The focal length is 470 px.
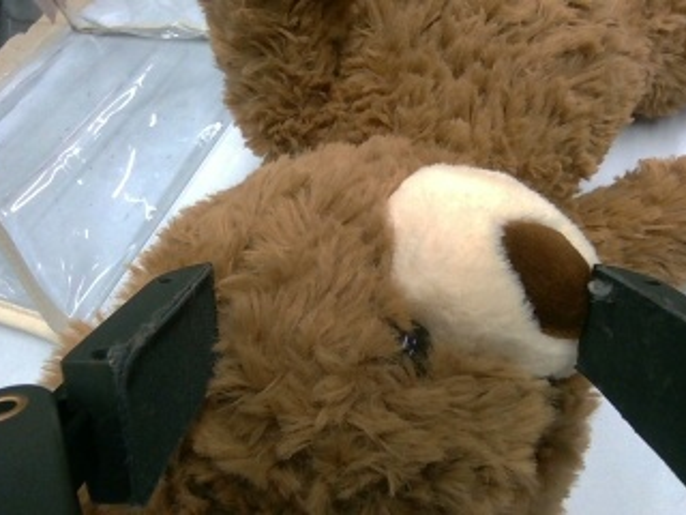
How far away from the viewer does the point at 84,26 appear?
1.303 ft

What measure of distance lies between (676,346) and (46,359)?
0.253 meters

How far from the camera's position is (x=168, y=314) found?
7.2 centimetres

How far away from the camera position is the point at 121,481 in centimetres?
6.2

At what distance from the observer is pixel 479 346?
85 mm

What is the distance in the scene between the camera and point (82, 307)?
0.240 metres

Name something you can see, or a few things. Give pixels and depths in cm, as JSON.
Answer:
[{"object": "dark nose", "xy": [549, 271], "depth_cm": 8.6}]

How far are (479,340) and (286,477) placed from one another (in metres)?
0.042

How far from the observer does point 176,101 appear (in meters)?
0.322

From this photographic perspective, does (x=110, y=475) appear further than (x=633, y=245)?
No

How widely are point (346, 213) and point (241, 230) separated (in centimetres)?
2.2

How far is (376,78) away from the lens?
16.0 centimetres

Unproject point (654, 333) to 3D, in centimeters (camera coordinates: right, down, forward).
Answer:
(5.1, 1.2, 7.3)

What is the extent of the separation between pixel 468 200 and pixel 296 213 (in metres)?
0.035

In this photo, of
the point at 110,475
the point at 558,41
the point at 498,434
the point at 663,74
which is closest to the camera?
the point at 110,475

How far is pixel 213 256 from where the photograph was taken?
9.5 cm

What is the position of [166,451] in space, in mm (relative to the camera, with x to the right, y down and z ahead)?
(-27, 29, 71)

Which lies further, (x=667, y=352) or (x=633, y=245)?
(x=633, y=245)
